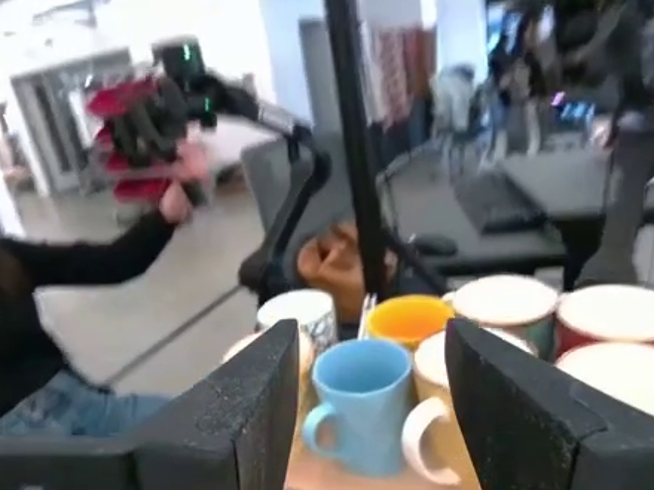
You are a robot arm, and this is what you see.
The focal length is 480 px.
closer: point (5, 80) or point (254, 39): point (5, 80)
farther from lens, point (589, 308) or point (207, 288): point (207, 288)
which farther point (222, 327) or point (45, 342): point (222, 327)
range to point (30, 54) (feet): 15.1
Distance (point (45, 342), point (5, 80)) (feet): 15.1
